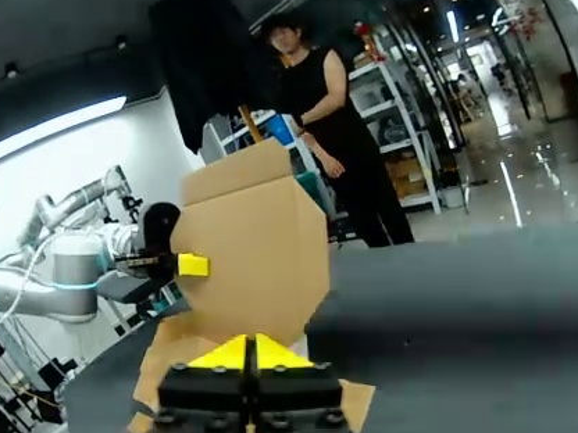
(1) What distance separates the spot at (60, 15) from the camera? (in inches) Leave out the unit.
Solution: 63.8
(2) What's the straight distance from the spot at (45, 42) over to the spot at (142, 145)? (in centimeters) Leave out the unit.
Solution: 186.5
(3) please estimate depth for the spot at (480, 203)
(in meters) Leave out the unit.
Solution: 2.174
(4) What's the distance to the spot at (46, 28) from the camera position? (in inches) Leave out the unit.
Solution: 64.1
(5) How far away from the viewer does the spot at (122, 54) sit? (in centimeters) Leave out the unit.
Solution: 302.4
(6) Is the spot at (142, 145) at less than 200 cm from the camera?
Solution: No.
